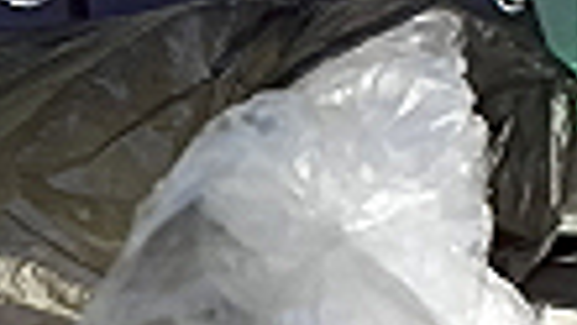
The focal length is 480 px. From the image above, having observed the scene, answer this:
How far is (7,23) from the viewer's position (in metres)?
0.397

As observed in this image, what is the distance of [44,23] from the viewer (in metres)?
0.402

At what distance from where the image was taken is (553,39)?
679 millimetres

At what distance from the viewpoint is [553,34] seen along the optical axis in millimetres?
678
